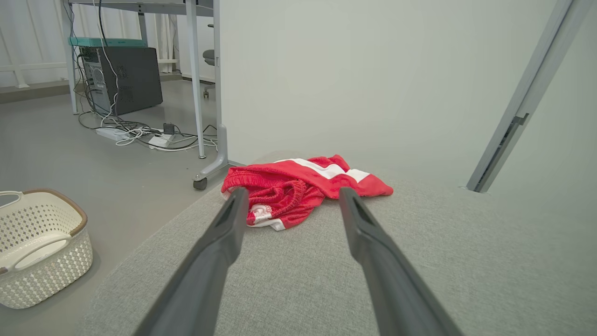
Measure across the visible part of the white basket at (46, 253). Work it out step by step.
Physical size ≈ 29.0 cm
Opposite edges: (46, 189), (46, 298)
Apparent size = 298 - 189 = 109 px
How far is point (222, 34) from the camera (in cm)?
82.0
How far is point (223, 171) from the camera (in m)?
1.122
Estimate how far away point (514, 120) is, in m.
0.630
